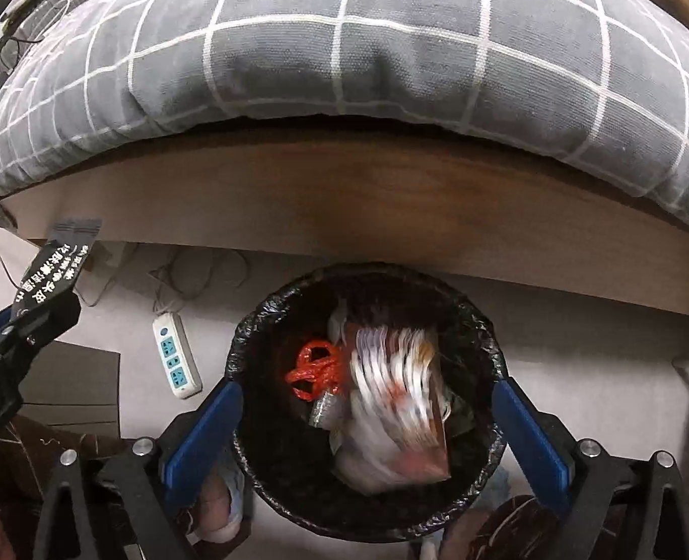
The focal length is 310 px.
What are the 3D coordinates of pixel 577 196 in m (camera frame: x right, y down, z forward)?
(0.132, -0.051, 0.136)

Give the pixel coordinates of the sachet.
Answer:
(56, 270)

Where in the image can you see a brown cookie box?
(402, 397)

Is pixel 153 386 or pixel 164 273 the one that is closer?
pixel 153 386

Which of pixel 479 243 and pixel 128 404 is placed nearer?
pixel 479 243

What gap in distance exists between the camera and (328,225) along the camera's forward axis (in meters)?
0.24

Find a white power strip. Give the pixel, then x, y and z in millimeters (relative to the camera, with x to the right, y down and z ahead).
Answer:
(175, 355), at (-332, 142, 528)

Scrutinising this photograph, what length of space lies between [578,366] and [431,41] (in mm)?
630

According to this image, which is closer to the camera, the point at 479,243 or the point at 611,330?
the point at 479,243

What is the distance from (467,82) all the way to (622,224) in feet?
0.50

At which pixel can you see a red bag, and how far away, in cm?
[312, 371], 37.4 cm

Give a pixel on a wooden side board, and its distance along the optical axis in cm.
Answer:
(363, 195), 19.5 cm

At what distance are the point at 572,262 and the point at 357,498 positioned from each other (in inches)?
12.84

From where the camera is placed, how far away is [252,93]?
10.4 cm

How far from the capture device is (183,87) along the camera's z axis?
0.10m

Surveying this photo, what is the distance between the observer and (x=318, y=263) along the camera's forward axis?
0.58m

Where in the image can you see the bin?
(363, 275)

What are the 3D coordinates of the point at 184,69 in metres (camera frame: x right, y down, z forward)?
(-0.067, -0.086, 0.093)

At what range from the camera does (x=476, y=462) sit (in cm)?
24.1

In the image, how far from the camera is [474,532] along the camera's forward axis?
1.025ft

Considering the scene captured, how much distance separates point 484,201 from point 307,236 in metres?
0.15

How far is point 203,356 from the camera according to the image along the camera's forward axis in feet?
1.81

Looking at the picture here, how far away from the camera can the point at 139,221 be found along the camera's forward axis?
291 mm
